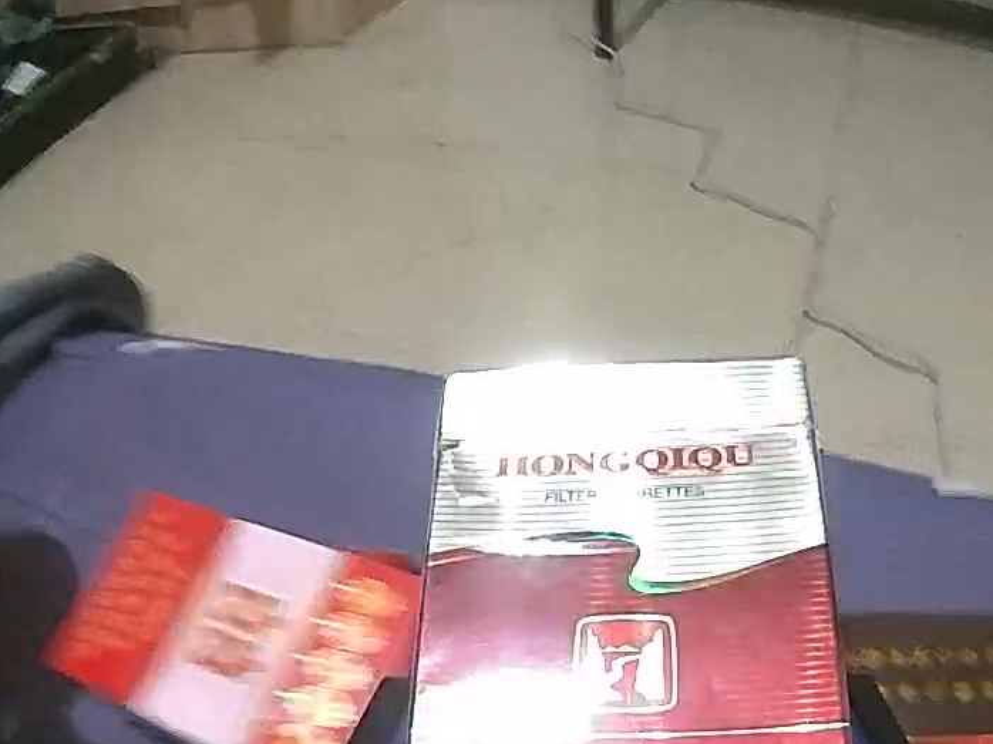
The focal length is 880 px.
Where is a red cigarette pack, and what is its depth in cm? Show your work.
Position in the image: (632, 679)
Opposite edges: (417, 691), (841, 667)
Apparent size = √((841 − 417)² + (691 − 667)²) = 425 px
Actual size ≈ 5.1 cm
Distance = focal length × actual size ÷ apparent size = 880 × 5.1 ÷ 425 = 10.6 cm
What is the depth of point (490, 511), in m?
0.11
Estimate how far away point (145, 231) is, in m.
1.12
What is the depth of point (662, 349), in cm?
94.3
